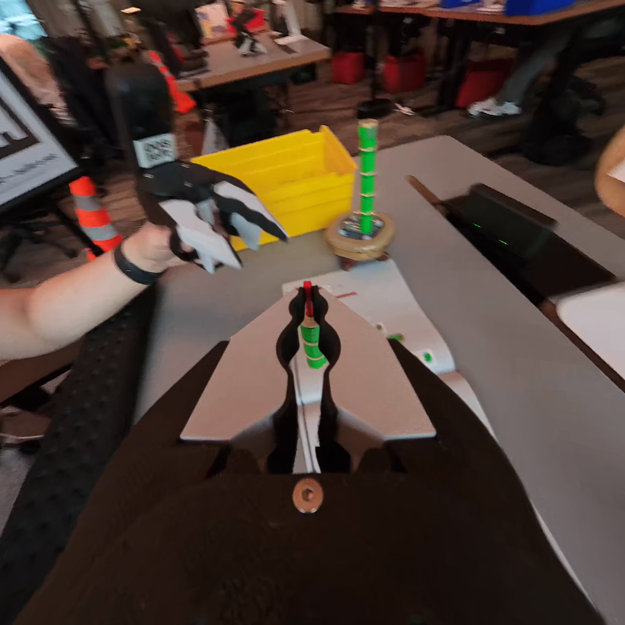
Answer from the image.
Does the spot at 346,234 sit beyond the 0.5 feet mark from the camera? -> Yes.
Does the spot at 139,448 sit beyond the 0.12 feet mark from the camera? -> Yes.
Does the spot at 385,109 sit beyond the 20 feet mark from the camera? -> No.
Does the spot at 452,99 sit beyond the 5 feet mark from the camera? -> Yes.
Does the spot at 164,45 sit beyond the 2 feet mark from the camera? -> Yes.
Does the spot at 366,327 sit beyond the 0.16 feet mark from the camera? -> Yes.
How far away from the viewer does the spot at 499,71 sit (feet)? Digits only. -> 7
